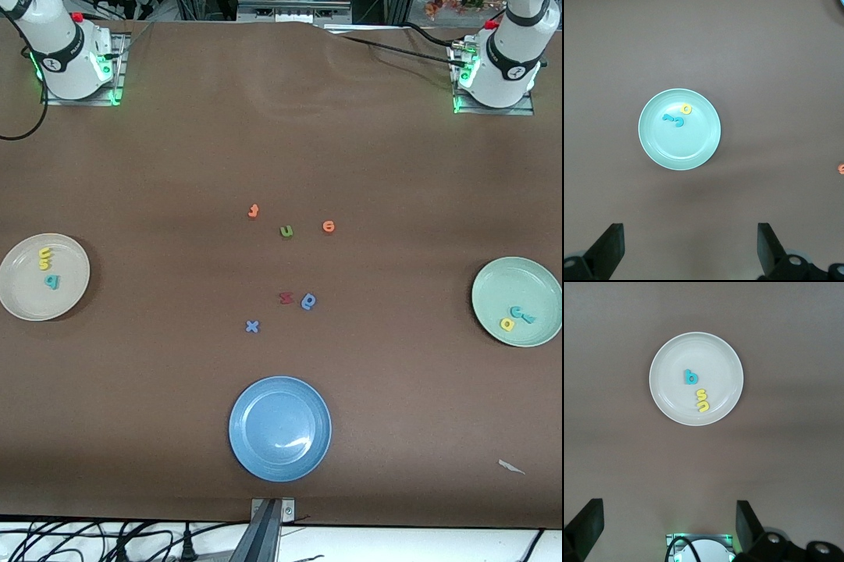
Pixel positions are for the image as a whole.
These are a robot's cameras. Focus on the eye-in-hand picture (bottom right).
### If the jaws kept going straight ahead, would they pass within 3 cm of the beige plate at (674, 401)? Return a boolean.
False

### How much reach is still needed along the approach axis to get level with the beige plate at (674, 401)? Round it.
36 cm.

